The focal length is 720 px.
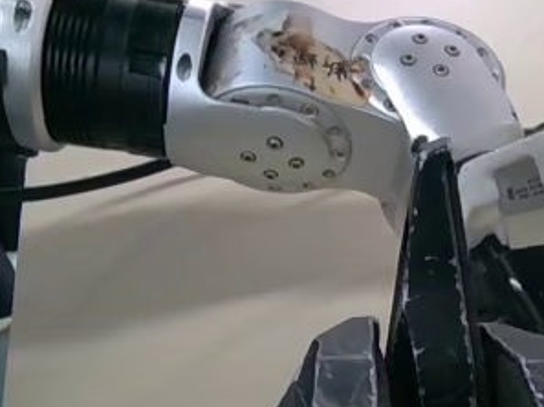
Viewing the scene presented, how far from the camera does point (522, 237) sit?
6.65 inches

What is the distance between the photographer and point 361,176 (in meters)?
0.246

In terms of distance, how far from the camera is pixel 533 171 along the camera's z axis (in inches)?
5.99

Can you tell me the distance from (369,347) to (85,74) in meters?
0.188

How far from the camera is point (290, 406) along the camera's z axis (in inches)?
2.87

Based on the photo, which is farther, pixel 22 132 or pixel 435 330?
pixel 22 132

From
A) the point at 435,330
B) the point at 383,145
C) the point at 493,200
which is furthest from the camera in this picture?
the point at 383,145

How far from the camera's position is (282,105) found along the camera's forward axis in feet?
0.772

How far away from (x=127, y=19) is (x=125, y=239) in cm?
10.6

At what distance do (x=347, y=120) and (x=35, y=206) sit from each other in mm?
178

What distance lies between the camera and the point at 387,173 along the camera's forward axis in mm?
240

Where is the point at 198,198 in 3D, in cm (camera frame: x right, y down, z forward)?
(-3.2, -0.2, 33.5)

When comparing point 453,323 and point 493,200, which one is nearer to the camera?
point 453,323

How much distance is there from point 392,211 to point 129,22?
0.107 metres

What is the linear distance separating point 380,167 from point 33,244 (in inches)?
6.52

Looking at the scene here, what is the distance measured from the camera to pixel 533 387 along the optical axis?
70 mm

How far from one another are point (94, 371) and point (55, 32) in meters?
0.116

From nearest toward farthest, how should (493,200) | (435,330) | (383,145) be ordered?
(435,330) < (493,200) < (383,145)

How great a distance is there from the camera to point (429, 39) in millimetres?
238

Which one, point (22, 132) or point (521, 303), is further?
point (22, 132)

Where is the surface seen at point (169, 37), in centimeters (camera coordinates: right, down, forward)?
(-3.2, -5.3, 24.5)

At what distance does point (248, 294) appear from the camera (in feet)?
0.929

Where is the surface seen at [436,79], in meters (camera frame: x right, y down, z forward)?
(0.053, -0.040, 0.230)
